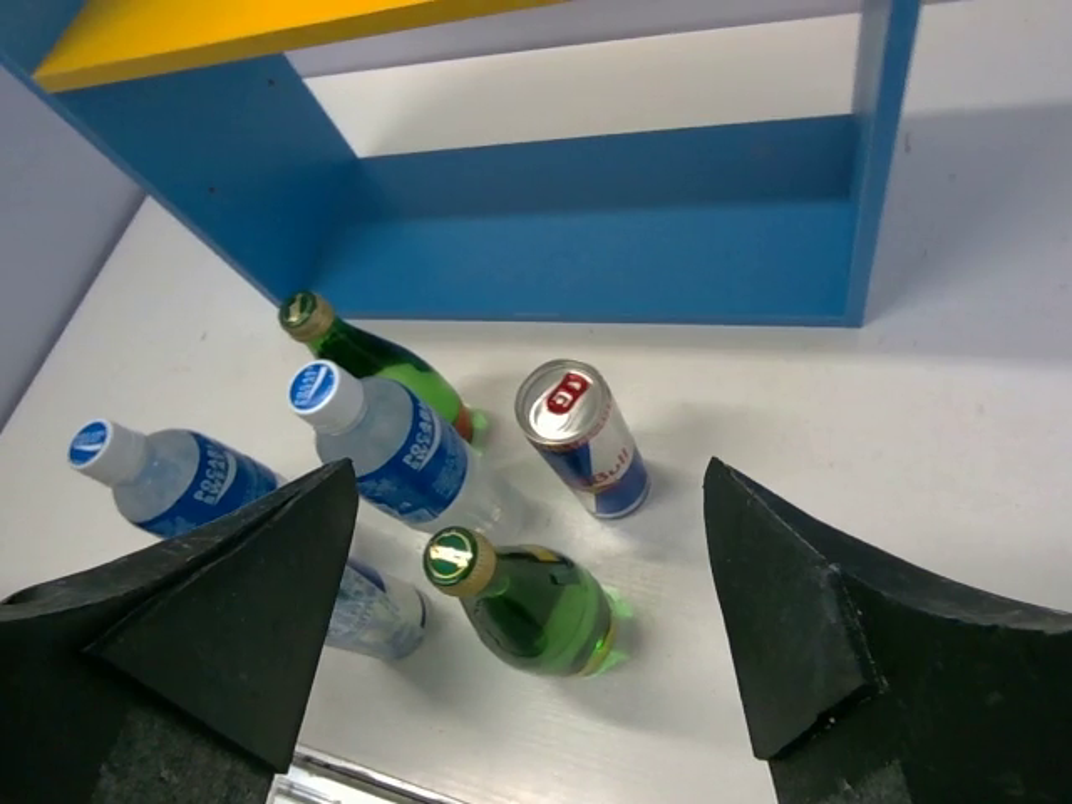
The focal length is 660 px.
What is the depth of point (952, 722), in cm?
5.8
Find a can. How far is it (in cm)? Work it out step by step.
Location: (572, 419)
Edges: (545, 459), (622, 420)
Apparent size = √((622 − 545)² + (459 − 420)²) = 86 px
Real size ≈ 4.8 cm
Distance from the camera = focal length × real size ÷ apparent size = 660 × 4.8 ÷ 86 = 36.8 cm
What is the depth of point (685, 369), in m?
0.48
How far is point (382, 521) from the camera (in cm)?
50.4
